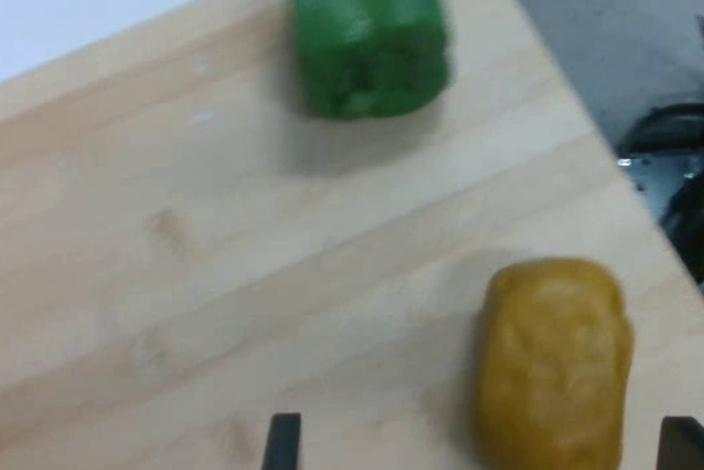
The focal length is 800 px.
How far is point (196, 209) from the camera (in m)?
0.353
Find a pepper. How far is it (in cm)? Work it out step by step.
Pixel: (371, 43)
Endpoints: (294, 47), (446, 47)
Apparent size = 446 - 294 = 152 px
Physical size ≈ 5.9 cm
Depth = focal length * physical size / apparent size = 800 * 5.9 / 152 = 31.1 cm
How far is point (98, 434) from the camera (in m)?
0.330
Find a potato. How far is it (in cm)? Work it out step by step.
Pixel: (552, 375)
Endpoints: (474, 371), (626, 387)
Apparent size = sqrt((626 - 474)^2 + (387 - 371)^2) = 153 px
Physical size ≈ 5.3 cm
Depth = focal length * physical size / apparent size = 800 * 5.3 / 153 = 27.7 cm
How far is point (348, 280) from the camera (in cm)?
34.1
